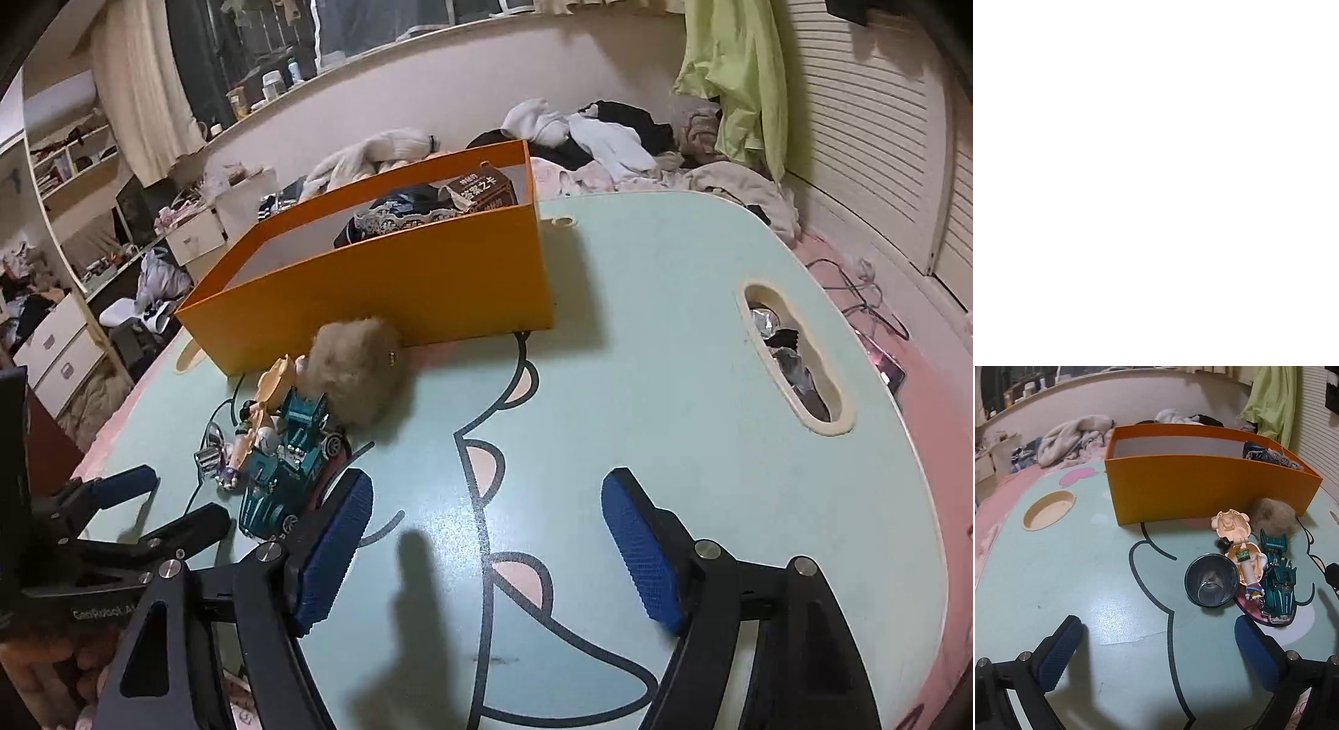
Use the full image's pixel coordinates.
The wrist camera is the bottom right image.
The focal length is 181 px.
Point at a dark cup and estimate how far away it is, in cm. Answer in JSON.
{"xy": [1211, 580], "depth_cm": 11.3}
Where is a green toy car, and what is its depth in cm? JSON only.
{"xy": [1280, 585], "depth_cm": 10.3}
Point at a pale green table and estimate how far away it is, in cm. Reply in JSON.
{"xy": [1071, 571], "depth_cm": 13.8}
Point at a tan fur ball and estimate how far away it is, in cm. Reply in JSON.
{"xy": [1273, 512], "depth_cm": 12.5}
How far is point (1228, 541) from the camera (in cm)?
12.7
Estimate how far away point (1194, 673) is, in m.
0.094
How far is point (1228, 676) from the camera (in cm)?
9.1
